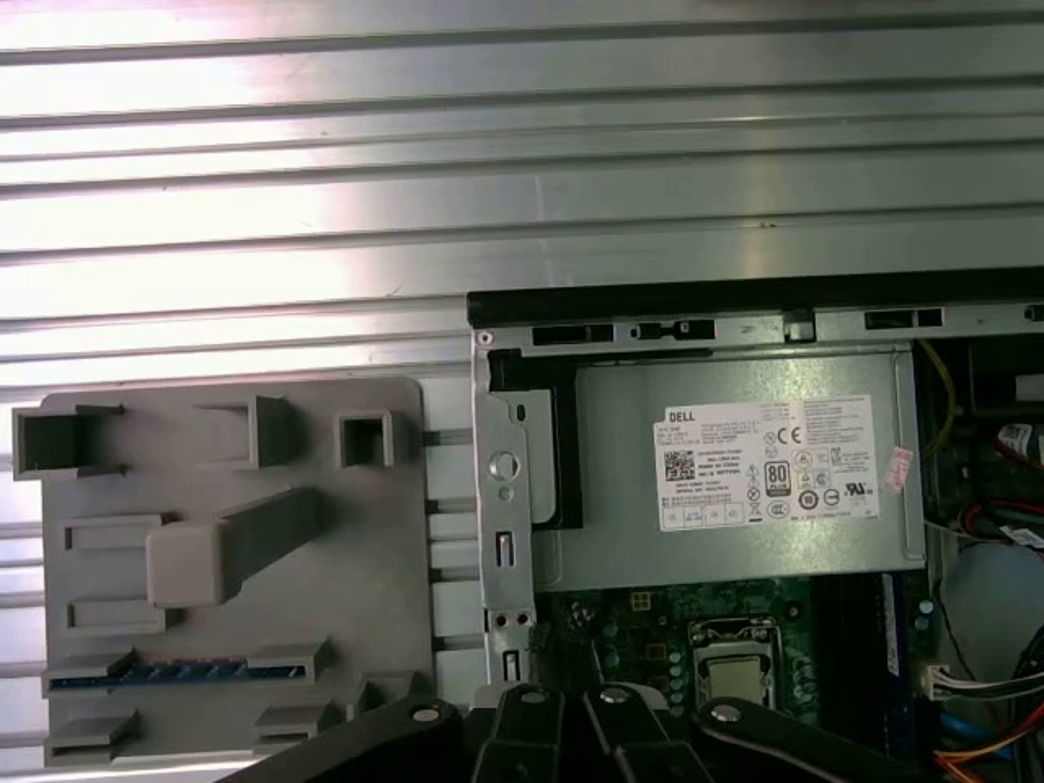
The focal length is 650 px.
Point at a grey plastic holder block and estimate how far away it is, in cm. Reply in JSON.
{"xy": [201, 561], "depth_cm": 23.0}
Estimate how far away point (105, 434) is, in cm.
36.9
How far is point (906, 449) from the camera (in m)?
0.22
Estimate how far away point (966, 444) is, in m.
0.35
